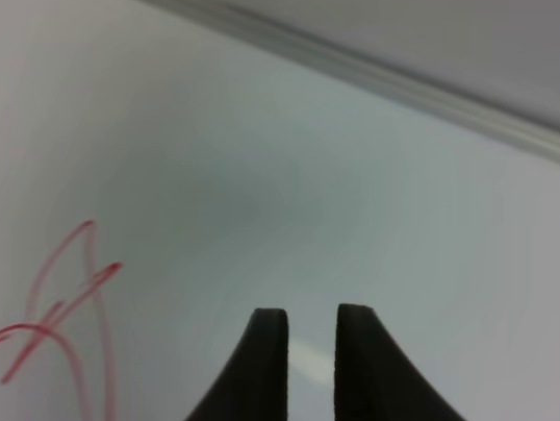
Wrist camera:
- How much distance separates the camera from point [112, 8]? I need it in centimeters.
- 43.7 centimeters
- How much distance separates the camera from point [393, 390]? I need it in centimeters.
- 8.7 centimeters
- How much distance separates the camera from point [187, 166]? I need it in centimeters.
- 38.2 centimeters
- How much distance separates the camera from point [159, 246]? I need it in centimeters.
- 36.1 centimeters
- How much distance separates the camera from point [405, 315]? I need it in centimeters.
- 33.5 centimeters
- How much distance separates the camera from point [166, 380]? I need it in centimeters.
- 32.9 centimeters
